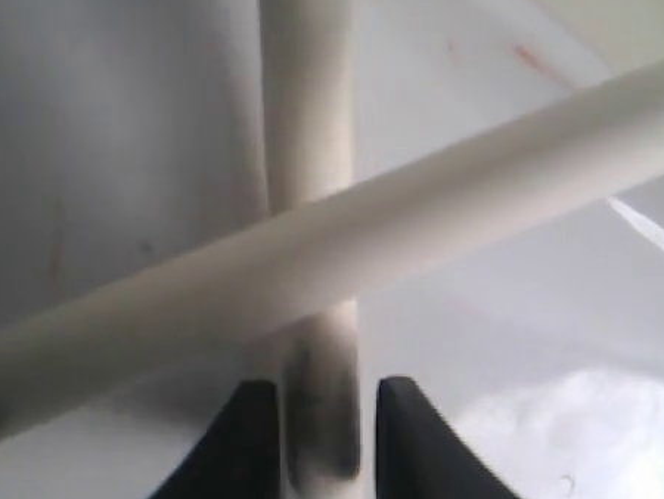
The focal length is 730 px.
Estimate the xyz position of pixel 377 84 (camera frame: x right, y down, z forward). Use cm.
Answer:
(0.8, -3.0, 13.1)

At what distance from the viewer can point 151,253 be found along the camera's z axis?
0.123 m

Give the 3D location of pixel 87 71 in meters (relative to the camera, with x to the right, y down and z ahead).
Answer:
(-0.039, -0.028, 0.116)

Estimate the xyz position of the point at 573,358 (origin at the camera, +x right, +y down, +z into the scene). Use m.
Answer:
(0.051, 0.023, 0.155)

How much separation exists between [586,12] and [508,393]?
7.8cm

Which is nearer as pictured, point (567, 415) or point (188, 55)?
point (188, 55)

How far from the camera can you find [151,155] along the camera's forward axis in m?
0.121

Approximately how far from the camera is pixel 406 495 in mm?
95

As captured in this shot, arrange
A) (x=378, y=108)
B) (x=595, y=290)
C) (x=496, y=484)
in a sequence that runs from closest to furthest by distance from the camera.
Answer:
(x=496, y=484) < (x=378, y=108) < (x=595, y=290)

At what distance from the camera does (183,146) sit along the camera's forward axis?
0.122 meters

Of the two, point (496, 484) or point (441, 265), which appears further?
point (441, 265)

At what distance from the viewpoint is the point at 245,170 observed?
4.96 inches

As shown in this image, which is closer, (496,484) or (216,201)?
(496,484)

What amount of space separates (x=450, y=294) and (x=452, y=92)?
39mm

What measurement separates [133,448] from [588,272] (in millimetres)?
96

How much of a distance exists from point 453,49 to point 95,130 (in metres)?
0.066

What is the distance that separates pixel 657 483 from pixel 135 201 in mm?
131

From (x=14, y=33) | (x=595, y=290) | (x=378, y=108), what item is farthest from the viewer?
(x=595, y=290)

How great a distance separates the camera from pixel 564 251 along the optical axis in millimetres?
149

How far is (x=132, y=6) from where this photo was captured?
0.116 meters

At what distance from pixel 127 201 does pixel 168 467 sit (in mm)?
48

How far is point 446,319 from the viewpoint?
0.144 metres

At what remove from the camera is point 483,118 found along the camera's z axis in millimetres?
139
